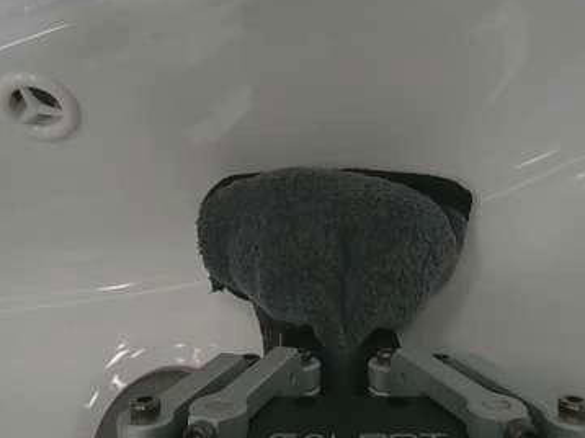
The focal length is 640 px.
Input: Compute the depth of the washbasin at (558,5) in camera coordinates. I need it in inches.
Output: 7 inches.
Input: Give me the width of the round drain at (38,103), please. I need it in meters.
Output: 0.03 meters.
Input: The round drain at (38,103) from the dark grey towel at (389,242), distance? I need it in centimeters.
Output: 14 centimeters.
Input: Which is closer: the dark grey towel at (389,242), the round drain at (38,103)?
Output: The dark grey towel.
